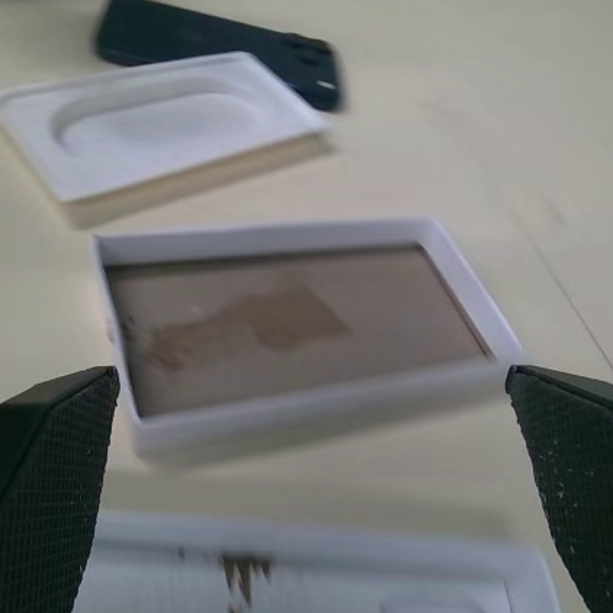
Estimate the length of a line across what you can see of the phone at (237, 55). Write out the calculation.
Real size ≈ 15.9 cm
Opposite edges: (100, 24), (339, 78)
Size in the image = sqrt((339 - 100)^2 + (78 - 24)^2) = 245 px
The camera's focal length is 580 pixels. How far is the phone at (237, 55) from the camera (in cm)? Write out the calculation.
Depth = focal length * real size / size in the image = 580 * 15.9 / 245 = 37.6 cm
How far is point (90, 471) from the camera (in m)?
0.09
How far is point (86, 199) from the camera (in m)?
0.28
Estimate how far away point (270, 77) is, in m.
0.36
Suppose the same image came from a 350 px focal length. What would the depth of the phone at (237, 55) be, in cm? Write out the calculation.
Depth = focal length * real size / size in the image = 350 * 15.9 / 245 = 22.7 cm
